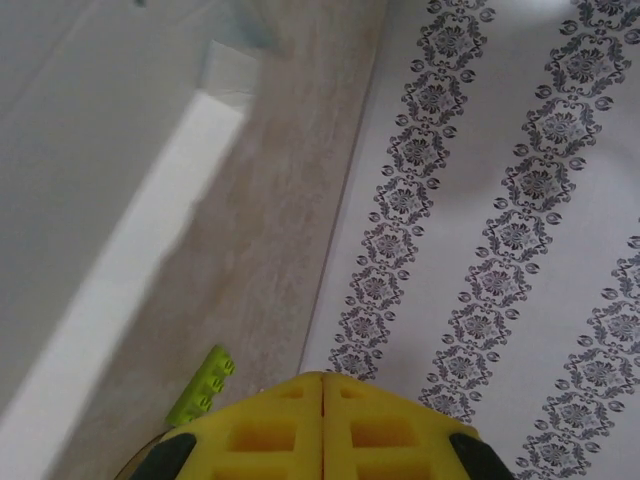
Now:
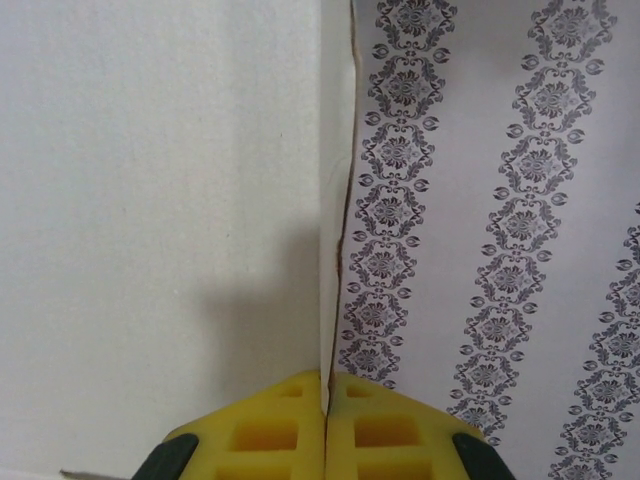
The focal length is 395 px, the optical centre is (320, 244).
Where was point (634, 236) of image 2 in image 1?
out of view
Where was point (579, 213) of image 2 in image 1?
out of view
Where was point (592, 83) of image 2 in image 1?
out of view
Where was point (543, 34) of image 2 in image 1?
out of view
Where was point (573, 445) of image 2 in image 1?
out of view
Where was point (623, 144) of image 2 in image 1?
out of view
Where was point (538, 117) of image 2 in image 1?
out of view
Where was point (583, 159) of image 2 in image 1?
out of view
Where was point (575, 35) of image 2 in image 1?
out of view
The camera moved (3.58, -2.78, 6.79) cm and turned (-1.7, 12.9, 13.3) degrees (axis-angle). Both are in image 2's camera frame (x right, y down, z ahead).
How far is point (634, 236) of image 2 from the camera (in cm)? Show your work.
Match in image 1: out of view, so can't triangulate
Estimated depth ≈ 38.5 cm
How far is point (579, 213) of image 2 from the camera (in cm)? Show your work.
Match in image 1: out of view, so can't triangulate
Estimated depth ≈ 38.4 cm
